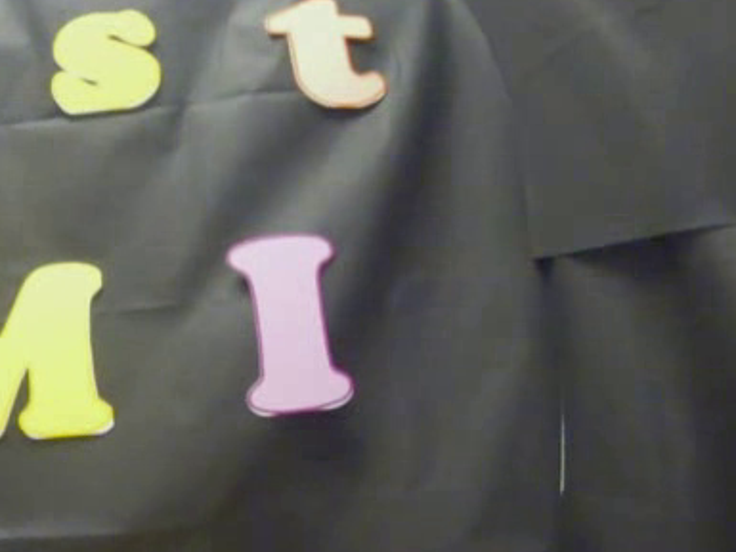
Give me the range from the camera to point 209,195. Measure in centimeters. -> ~92.8 cm
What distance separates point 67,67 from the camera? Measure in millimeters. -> ~945 mm
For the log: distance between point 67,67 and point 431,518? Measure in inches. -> ~41.5 in
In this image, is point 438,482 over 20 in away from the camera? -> Yes
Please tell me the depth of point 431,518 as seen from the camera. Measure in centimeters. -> ~87.7 cm
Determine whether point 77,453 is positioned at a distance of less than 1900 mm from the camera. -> Yes
